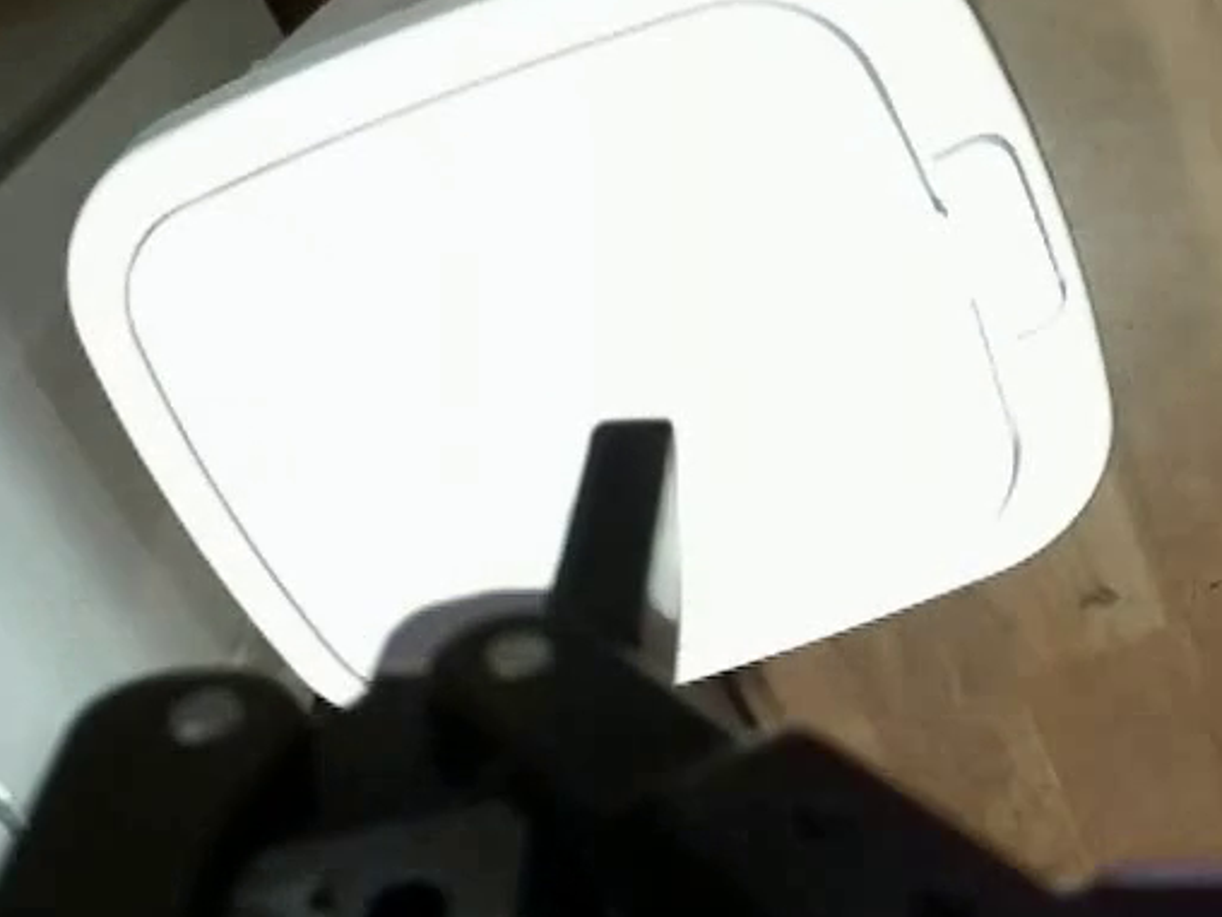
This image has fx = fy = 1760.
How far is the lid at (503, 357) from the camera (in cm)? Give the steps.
Physical span ~ 39.1 cm
Opposite edges: (113, 396), (1075, 302)
Span in the image = sqrt((1075 - 113)**2 + (396 - 302)**2) = 967 px
Distance = focal length * physical span / span in the image = 1760 * 39.1 / 967 = 71.2 cm
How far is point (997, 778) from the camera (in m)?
1.565
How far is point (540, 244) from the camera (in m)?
0.684
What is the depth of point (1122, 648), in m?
1.500
